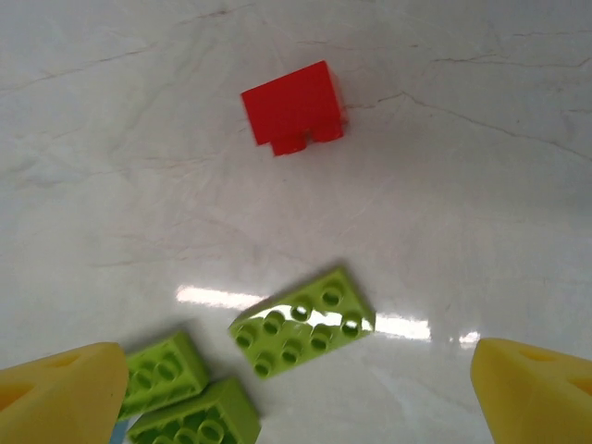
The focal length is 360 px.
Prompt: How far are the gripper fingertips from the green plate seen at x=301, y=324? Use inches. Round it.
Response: 3 inches

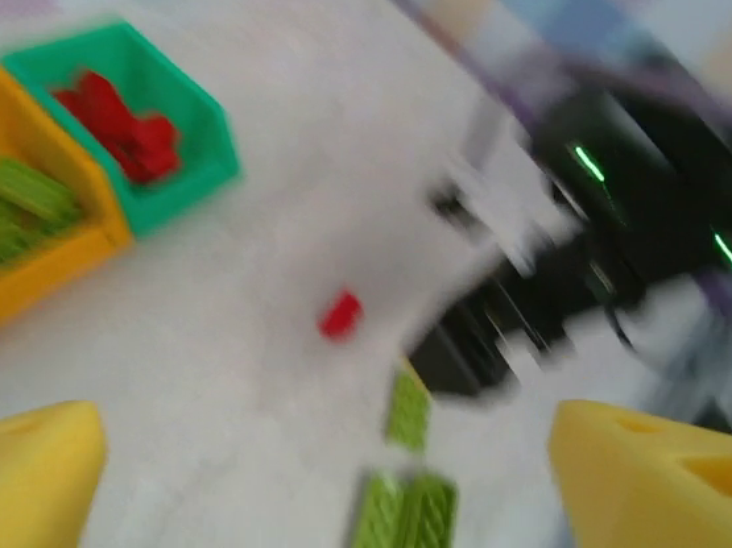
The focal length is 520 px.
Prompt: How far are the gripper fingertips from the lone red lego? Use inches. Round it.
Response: 13 inches

